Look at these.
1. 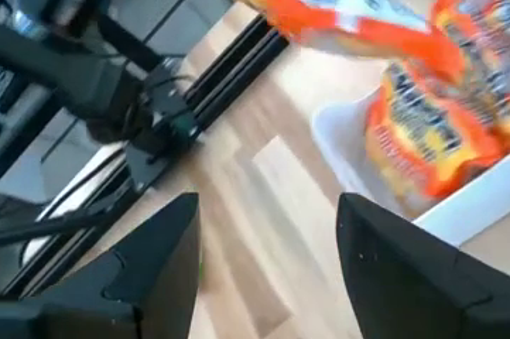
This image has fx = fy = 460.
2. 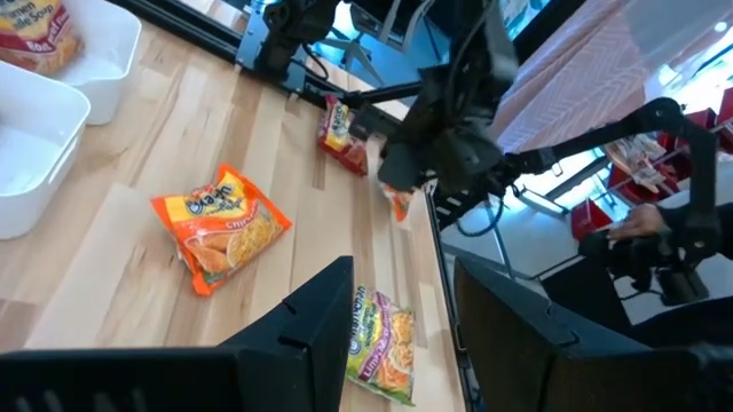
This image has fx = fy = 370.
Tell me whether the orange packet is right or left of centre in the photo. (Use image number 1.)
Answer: right
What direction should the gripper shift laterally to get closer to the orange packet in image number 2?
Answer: left
